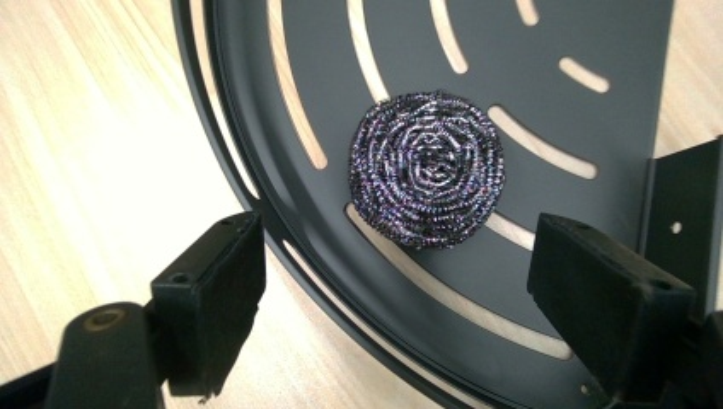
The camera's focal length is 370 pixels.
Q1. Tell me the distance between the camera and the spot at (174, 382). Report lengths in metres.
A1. Approx. 0.069m.

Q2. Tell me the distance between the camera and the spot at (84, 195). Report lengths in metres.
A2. Approx. 0.185m.

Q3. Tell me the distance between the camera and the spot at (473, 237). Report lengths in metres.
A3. Approx. 0.170m.

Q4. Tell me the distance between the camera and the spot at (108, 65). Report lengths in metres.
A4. Approx. 0.190m.

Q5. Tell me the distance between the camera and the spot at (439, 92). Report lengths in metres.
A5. Approx. 0.140m.

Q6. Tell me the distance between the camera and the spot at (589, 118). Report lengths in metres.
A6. Approx. 0.171m.

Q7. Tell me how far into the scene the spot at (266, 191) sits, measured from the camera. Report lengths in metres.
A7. Approx. 0.177m.

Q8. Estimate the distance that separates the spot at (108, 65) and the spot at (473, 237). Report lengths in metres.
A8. Approx. 0.203m.

